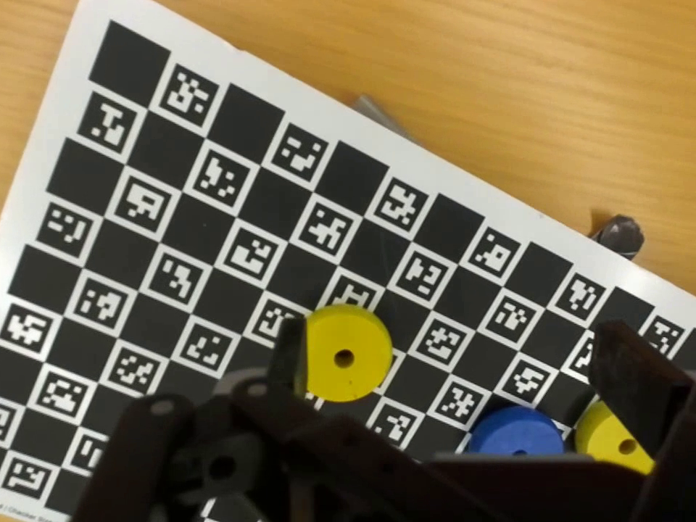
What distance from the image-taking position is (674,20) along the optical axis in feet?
0.685

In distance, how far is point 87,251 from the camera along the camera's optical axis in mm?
186

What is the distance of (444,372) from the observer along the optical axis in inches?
8.23

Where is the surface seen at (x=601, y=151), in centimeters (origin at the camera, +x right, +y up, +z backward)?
(10.3, 4.5, -21.6)

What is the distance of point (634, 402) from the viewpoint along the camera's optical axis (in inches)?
5.30

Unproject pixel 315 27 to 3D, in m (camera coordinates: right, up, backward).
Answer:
(-0.012, 0.085, -0.195)

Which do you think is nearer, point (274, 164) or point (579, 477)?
point (579, 477)

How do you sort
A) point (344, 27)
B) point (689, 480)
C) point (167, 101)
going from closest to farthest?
1. point (689, 480)
2. point (167, 101)
3. point (344, 27)

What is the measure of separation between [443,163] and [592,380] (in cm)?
8.6

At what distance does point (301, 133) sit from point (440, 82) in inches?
2.41

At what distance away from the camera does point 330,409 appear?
0.686 feet

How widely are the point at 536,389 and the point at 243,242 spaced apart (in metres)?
0.130

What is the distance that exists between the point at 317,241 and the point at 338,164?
2.9cm

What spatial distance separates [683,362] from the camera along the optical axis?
0.217 m

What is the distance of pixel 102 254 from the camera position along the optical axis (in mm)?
187

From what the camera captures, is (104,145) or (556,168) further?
(556,168)

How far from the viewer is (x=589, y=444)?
0.695 ft

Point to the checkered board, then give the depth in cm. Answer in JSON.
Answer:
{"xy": [267, 217], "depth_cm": 18.8}
